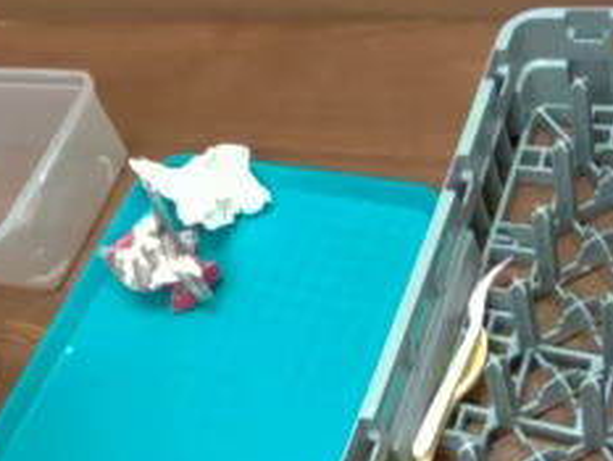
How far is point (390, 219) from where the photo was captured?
67.5 cm

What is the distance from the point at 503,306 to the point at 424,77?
0.863ft

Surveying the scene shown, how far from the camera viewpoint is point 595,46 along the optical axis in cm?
61.5

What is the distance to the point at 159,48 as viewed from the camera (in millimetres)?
911

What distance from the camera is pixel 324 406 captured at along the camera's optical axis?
594mm

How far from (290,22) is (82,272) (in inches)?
12.99

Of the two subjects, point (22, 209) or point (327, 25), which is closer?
point (22, 209)

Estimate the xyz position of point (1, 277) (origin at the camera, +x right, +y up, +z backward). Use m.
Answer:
(-0.276, -0.043, -0.755)

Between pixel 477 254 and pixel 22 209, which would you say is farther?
pixel 22 209

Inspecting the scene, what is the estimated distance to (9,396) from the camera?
26.18 inches

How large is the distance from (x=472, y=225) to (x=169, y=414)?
259 millimetres

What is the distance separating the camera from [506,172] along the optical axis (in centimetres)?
63.9

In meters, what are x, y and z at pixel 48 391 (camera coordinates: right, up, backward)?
(-0.210, -0.131, -0.676)

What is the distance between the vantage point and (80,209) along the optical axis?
75.3 centimetres

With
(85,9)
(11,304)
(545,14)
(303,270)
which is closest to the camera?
(545,14)

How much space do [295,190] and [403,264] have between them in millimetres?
127

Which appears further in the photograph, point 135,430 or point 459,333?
point 135,430

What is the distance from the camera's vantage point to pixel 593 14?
1.967 feet

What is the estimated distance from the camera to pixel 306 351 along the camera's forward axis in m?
0.626

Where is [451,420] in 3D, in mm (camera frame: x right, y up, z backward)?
(91, -121, -545)

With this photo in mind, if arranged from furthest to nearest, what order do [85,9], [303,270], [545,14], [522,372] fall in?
[85,9], [303,270], [545,14], [522,372]

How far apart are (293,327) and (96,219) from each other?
0.801ft

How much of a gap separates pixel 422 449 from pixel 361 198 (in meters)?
0.243
